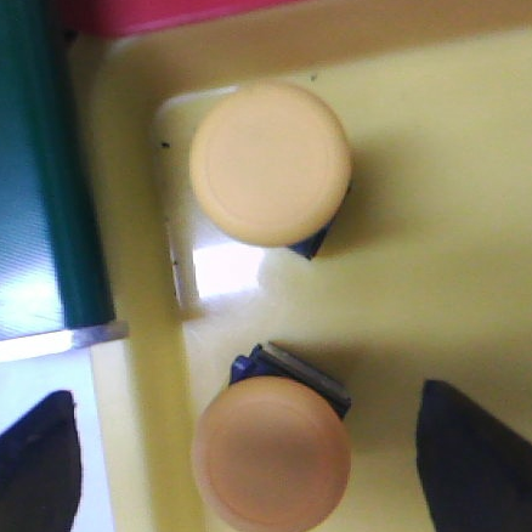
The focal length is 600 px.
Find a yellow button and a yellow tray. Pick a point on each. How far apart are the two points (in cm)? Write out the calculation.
Yellow button: pixel (269, 154), depth ≈ 14.5 cm
Yellow tray: pixel (474, 265), depth ≈ 21.2 cm
Gap across the image ≈ 8.0 cm
Depth gap = 21.2 - 14.5 = 6.7 cm
Total distance = sqrt(gap across the image^2 + depth gap^2) = sqrt(8.0^2 + 6.7^2) = 10.4 cm
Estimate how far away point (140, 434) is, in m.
0.196
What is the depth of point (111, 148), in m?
0.194
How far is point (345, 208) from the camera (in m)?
0.217
